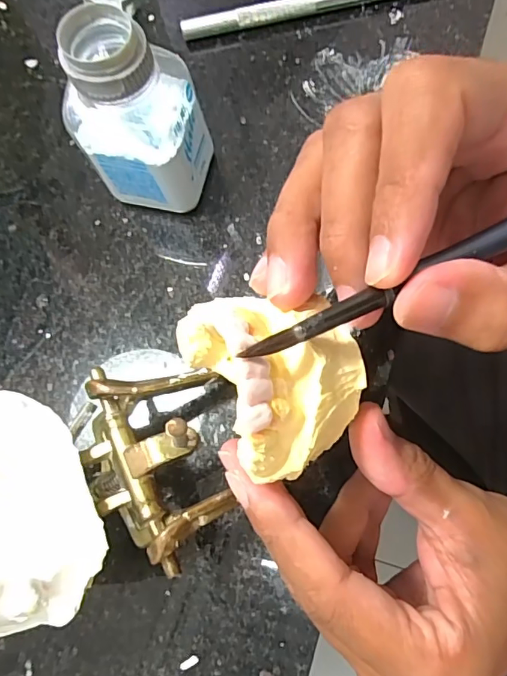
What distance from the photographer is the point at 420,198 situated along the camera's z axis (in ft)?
0.356

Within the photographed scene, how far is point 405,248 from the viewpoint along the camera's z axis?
4.35 inches

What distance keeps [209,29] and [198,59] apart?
1.5 cm

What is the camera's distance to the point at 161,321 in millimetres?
218

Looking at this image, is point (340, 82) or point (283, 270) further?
point (340, 82)

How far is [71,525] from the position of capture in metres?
0.153

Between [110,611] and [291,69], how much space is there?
0.257 meters

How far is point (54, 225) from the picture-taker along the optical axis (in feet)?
0.796

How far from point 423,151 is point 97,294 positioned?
162 mm

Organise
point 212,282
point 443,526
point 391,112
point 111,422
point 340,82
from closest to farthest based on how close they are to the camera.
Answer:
point 391,112 < point 443,526 < point 111,422 < point 212,282 < point 340,82

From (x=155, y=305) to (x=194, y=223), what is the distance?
4.3 centimetres

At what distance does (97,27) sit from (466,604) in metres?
0.228

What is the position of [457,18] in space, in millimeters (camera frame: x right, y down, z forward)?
(107, -161, 250)

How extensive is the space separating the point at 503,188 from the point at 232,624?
17.6 centimetres

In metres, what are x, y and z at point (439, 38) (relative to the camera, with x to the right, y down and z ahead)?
(0.096, -0.149, 0.247)

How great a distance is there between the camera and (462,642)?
0.386 ft

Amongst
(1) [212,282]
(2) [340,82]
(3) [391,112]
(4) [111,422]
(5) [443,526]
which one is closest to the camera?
(3) [391,112]

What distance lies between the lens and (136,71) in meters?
0.180

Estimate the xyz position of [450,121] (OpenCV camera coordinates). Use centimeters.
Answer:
(4.4, -4.7, 10.5)

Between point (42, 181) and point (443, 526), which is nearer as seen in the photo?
point (443, 526)

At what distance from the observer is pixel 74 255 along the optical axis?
0.773 ft

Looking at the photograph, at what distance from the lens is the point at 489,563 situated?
13.8cm

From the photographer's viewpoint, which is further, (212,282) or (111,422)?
(212,282)
